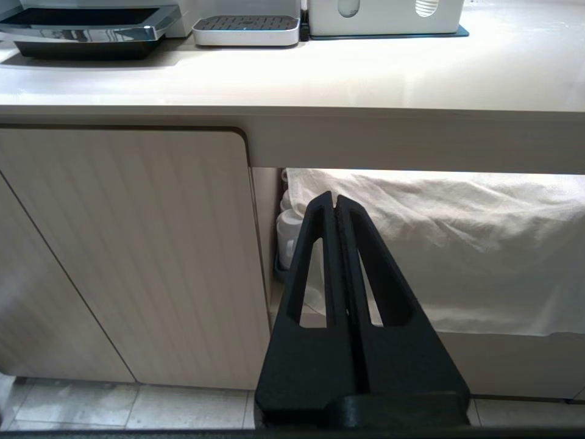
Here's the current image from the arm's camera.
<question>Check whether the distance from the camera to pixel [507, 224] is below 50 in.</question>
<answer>Yes</answer>
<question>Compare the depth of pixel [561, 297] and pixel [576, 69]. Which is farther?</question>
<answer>Pixel [561, 297]</answer>
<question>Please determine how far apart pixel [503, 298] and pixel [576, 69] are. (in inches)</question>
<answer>18.7 in</answer>
